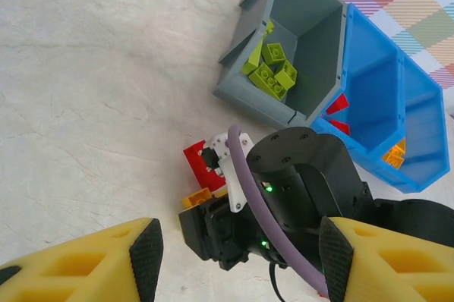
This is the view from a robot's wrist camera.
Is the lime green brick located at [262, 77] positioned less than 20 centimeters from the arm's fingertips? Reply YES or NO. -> NO
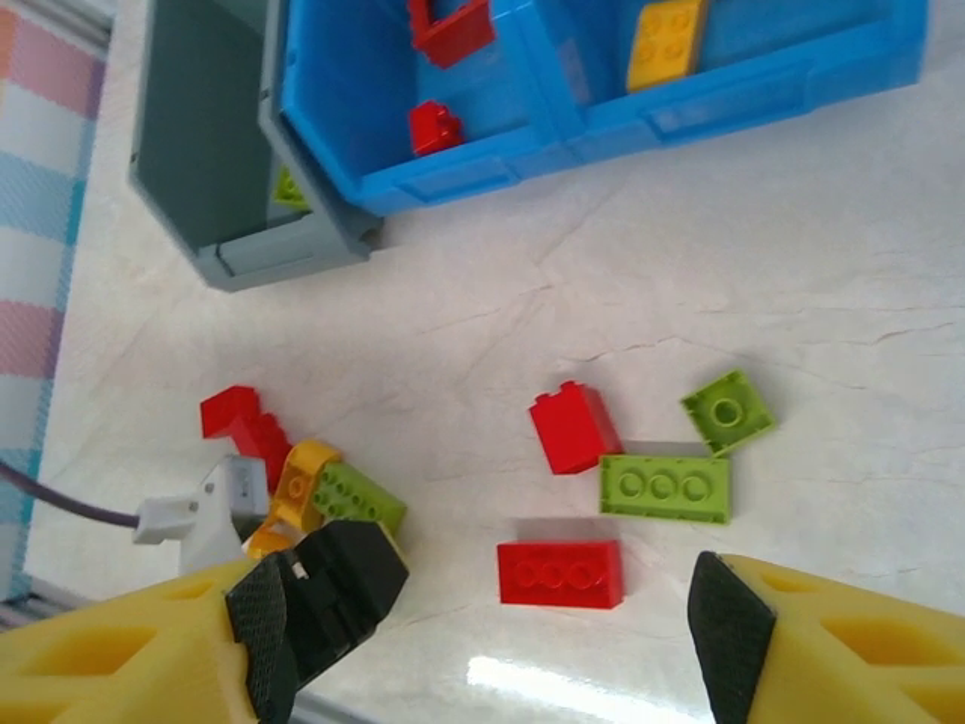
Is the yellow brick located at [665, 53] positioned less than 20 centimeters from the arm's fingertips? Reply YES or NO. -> NO
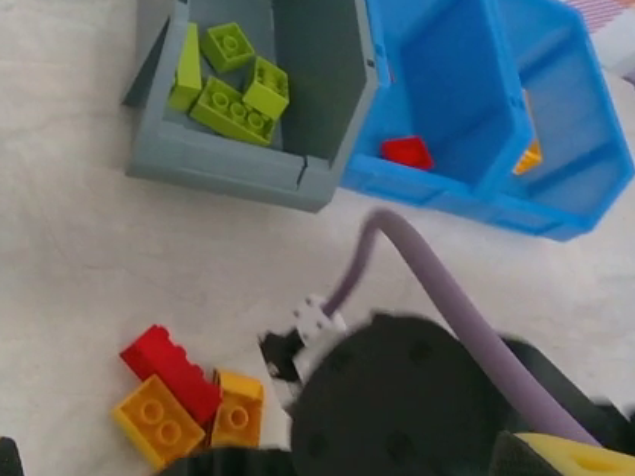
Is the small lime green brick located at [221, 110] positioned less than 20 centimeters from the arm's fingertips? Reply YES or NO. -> NO
